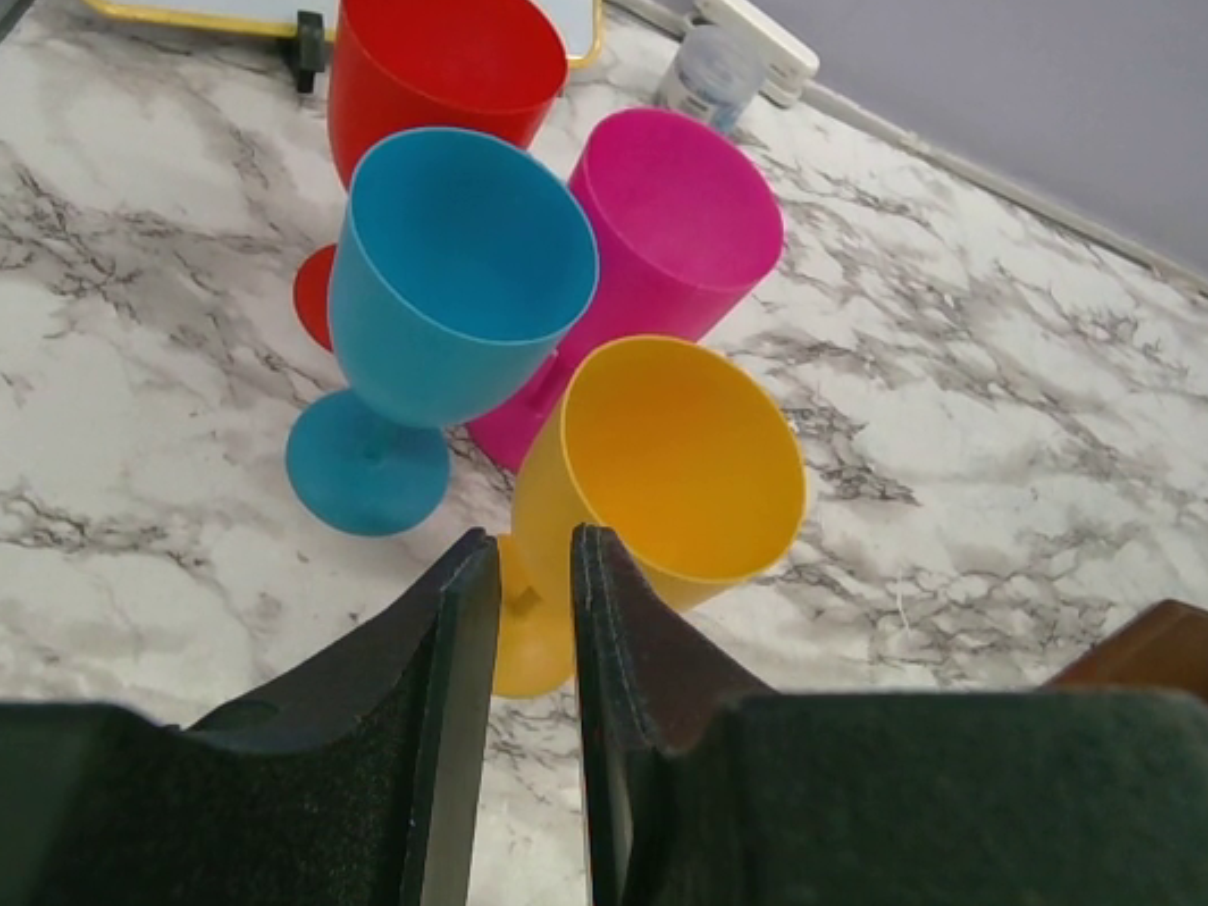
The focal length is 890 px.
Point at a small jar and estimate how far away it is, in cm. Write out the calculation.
Position in the image: (714, 80)
Opposite edges: (675, 59), (753, 98)
Size in the image = sqrt((753 - 675)**2 + (98 - 59)**2) = 87 px
True size ~ 5.6 cm
Depth = focal length * true size / size in the image = 890 * 5.6 / 87 = 57.3 cm
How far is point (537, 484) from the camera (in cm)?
27.1
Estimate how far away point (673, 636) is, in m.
0.095
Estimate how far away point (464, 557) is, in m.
0.126
